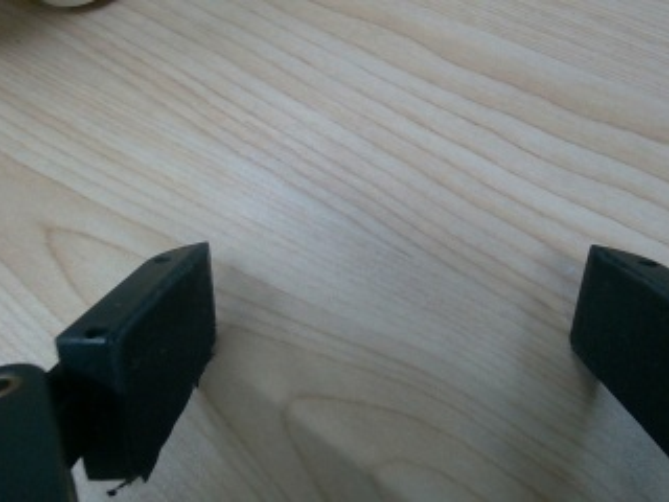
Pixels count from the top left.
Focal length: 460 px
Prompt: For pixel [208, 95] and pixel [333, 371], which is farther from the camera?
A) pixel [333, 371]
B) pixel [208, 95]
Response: B)

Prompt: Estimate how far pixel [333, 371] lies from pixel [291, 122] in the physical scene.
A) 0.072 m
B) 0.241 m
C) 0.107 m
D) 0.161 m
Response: A)

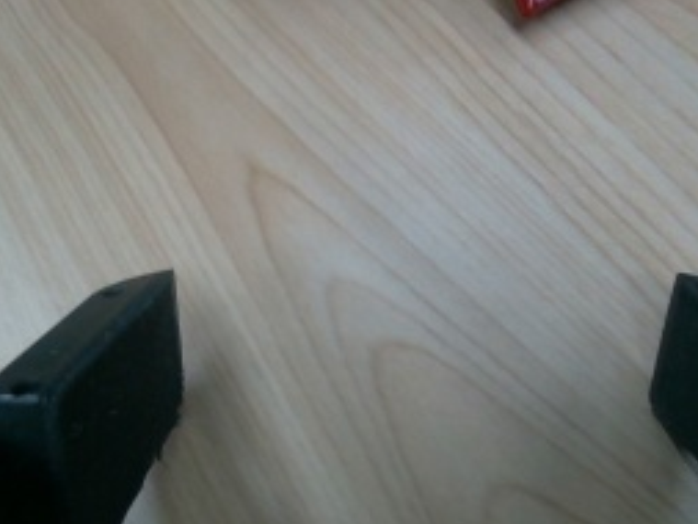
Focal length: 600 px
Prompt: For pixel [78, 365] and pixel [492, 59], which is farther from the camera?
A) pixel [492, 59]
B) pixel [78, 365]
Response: A)

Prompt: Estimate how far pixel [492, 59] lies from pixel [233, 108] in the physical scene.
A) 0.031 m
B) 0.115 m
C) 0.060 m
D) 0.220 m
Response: C)

